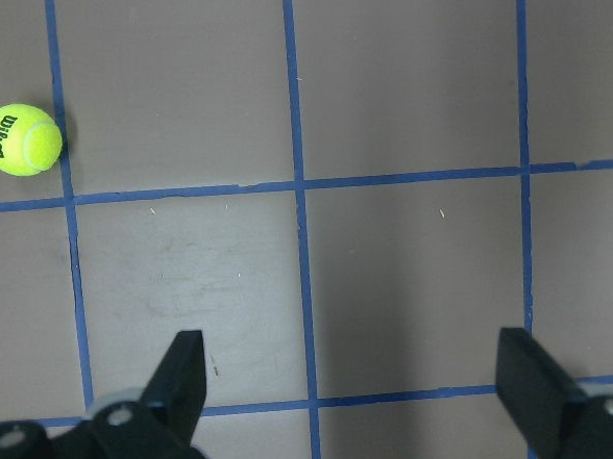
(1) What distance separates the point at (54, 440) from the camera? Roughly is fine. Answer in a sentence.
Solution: The camera is 0.10 metres from the point at (54, 440).
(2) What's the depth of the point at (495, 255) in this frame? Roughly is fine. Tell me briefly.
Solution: Somewhere near 0.52 metres.
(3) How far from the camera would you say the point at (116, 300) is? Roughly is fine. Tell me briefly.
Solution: 0.52 metres from the camera.
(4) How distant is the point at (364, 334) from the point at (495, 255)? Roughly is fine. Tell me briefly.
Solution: roughly 0.16 metres
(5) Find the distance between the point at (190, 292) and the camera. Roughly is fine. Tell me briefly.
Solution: Roughly 0.52 metres from the viewpoint.
